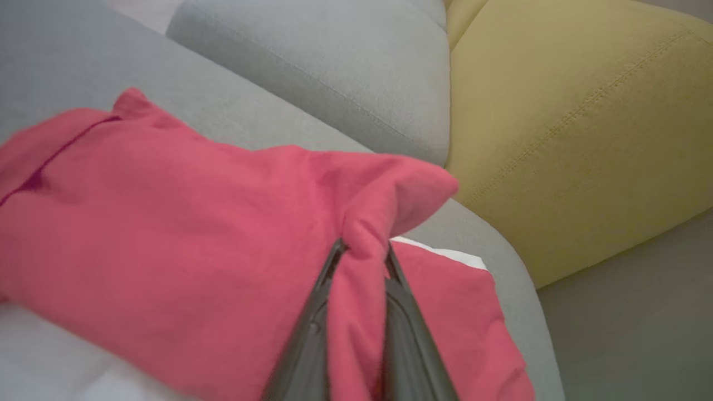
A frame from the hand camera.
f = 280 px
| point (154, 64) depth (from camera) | 24.3 cm |
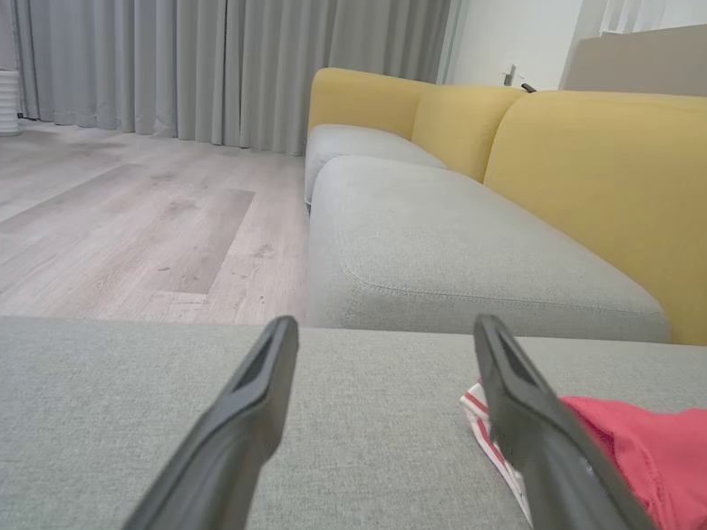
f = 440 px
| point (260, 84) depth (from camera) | 342.9 cm |
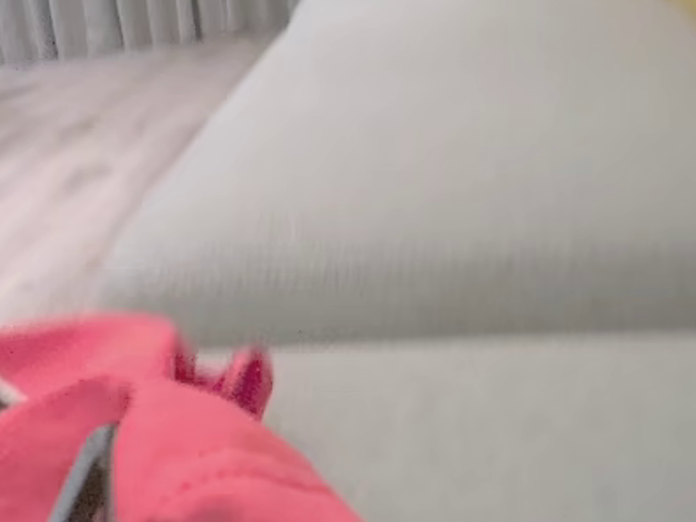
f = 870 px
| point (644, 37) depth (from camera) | 97.8 cm |
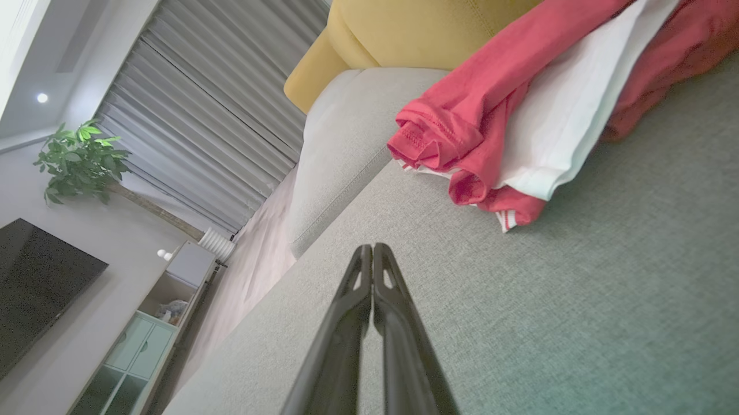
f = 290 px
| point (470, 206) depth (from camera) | 21.3 cm |
